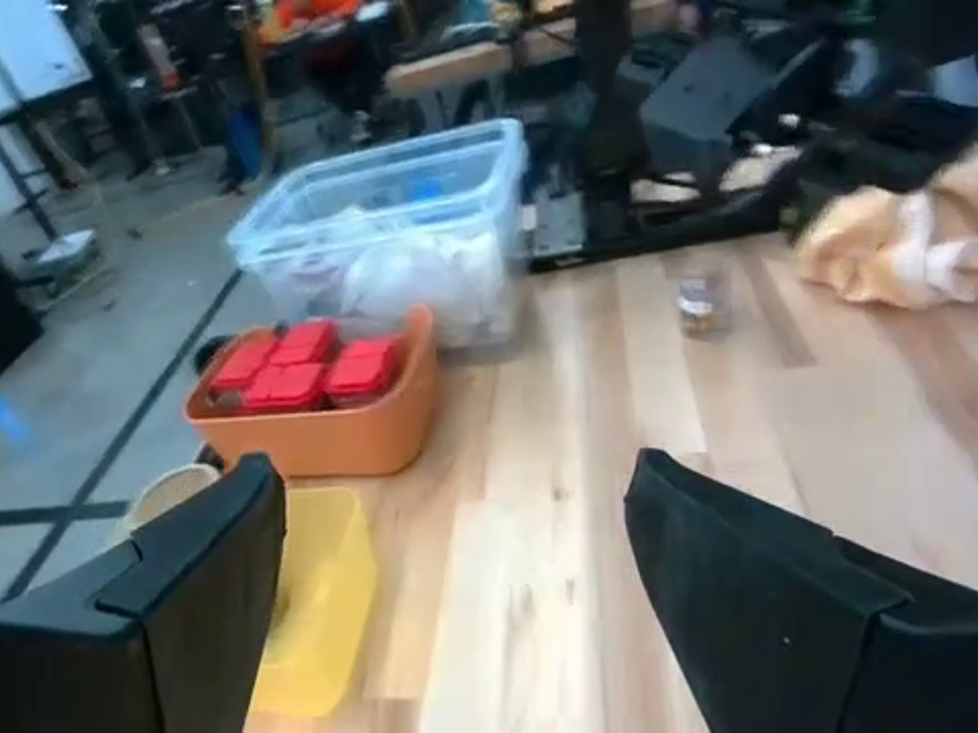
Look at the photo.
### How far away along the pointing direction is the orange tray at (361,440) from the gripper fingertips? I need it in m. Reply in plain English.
For the fingertips to be even with the orange tray at (361,440), the arm must advance 0.359 m.

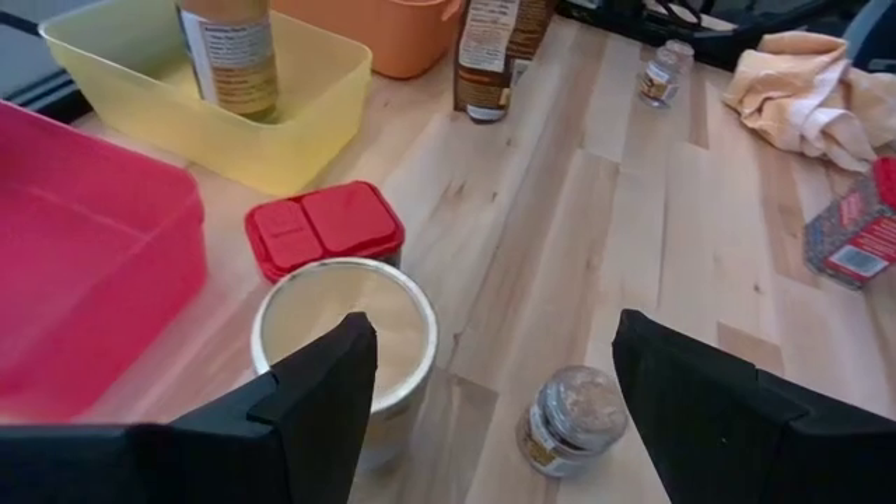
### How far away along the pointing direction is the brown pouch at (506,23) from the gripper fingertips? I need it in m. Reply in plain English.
For the fingertips to be even with the brown pouch at (506,23), the arm must advance 0.318 m.

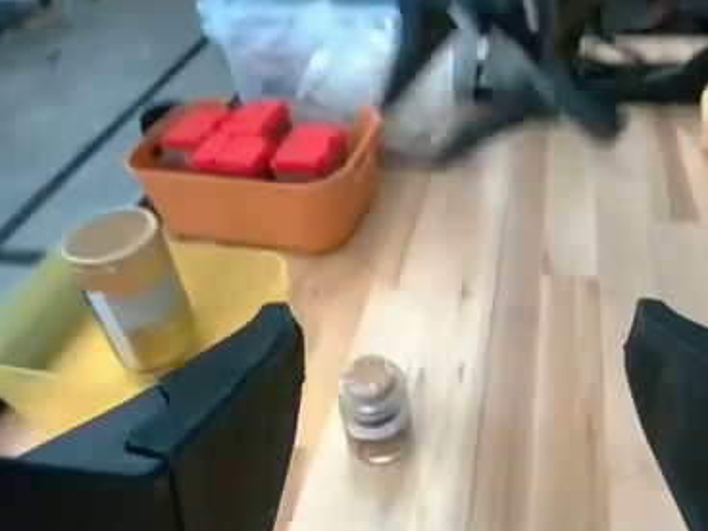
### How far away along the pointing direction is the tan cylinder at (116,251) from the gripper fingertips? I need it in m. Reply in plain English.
For the fingertips to be even with the tan cylinder at (116,251), the arm must advance 0.269 m.

